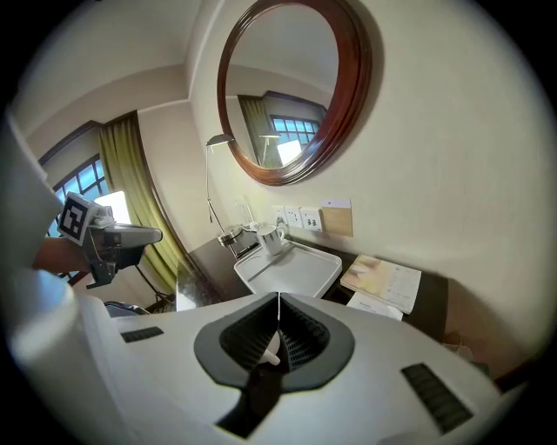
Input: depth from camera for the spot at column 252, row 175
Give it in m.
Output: It's about 0.609 m away.
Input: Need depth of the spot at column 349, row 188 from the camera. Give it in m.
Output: Approximately 0.319 m.
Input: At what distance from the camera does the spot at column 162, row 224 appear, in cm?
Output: I'd estimate 105.1 cm.
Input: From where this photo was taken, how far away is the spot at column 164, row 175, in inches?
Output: Close to 39.2 in.
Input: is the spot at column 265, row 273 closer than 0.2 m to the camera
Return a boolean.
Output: false
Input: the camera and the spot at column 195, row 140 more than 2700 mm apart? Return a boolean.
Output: false
